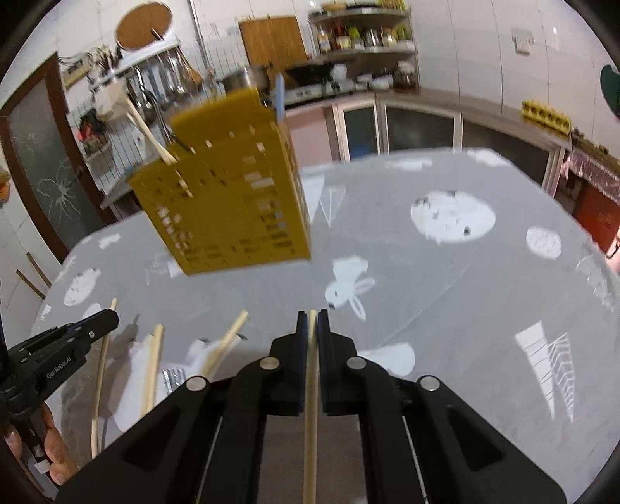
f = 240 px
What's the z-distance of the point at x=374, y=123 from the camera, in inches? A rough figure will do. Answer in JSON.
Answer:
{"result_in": 50}
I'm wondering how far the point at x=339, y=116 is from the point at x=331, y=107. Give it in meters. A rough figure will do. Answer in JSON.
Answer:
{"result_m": 0.07}
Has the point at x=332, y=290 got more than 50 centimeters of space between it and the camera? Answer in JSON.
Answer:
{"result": false}
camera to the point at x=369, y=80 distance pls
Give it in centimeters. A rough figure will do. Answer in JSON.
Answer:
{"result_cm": 142}
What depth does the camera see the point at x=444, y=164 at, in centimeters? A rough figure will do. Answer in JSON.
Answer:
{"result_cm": 32}
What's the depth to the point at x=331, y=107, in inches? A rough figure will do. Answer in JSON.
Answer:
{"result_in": 42}
